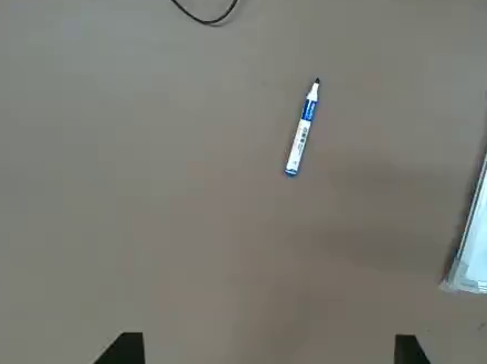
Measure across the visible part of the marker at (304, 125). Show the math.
True span ≈ 13.8 cm
Edge pixels: (290, 175), (318, 78)
Span in pixels = √((318 - 290)² + (175 - 78)²) = 101 px
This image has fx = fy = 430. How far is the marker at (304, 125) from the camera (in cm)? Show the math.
Depth = focal length · true span / span in pixels = 430 · 13.8 / 101 = 58.8 cm
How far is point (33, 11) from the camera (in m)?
0.548
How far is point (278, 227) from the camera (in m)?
0.624
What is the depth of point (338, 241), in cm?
63.2
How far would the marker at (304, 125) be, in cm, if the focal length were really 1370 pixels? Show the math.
Depth = focal length · true span / span in pixels = 1370 · 13.8 / 101 = 187.2 cm
